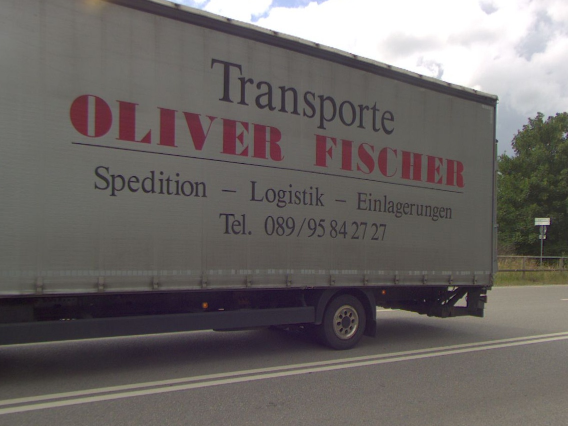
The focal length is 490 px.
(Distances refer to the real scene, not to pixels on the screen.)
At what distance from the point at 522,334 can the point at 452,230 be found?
2.09 metres

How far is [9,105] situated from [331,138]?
12.7 feet

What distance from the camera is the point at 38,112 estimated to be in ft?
16.1

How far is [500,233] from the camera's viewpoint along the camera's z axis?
8650mm

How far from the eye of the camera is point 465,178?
324 inches

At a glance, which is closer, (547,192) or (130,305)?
(130,305)

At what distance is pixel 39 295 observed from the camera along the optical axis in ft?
15.5

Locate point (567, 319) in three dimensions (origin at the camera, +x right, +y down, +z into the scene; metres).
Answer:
(5.62, 2.04, 9.95)

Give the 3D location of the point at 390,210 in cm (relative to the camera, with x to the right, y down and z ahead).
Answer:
(155, -3, 726)

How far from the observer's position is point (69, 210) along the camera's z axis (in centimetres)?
499

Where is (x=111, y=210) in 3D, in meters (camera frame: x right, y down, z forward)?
(-1.79, -0.03, 5.03)

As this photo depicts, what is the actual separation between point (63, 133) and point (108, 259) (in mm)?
1359

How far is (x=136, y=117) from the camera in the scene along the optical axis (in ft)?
17.1

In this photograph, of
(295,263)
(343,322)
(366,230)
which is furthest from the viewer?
(343,322)

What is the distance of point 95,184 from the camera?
5.08 metres

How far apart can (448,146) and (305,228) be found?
3114mm

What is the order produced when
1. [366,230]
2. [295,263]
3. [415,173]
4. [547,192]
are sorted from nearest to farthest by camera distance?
[295,263] → [366,230] → [415,173] → [547,192]

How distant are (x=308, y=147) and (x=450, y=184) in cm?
281

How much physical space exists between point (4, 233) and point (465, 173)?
677 centimetres

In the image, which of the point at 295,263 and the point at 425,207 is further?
the point at 425,207

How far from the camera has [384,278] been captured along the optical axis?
23.2 ft

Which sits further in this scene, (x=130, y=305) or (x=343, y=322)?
(x=343, y=322)

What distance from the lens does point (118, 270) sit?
506 cm
